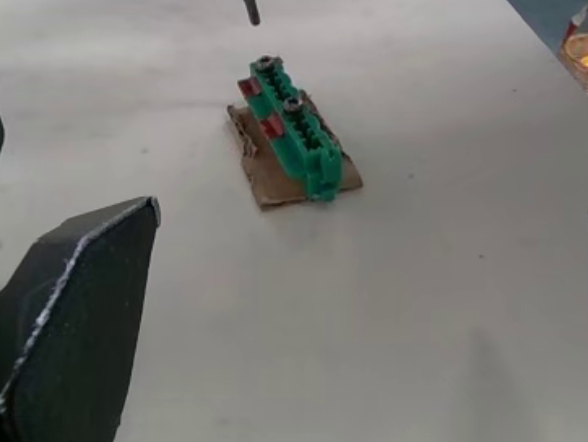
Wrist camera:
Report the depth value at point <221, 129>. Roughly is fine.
About 179 mm.
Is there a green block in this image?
Yes.
